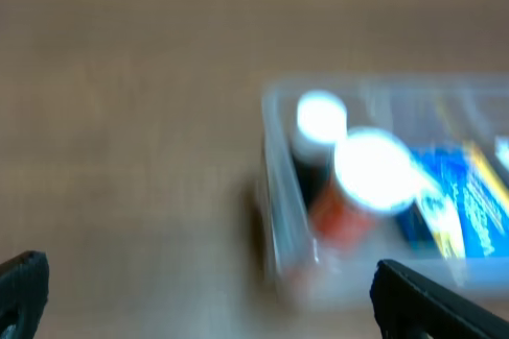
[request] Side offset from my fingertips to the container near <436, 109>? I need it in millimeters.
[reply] It comes to 177 mm right.
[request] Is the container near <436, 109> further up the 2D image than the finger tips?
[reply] Yes.
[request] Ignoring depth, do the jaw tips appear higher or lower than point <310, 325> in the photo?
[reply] The jaw tips are higher in the photo.
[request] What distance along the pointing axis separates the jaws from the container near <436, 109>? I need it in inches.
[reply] 7 in from the fingertips.
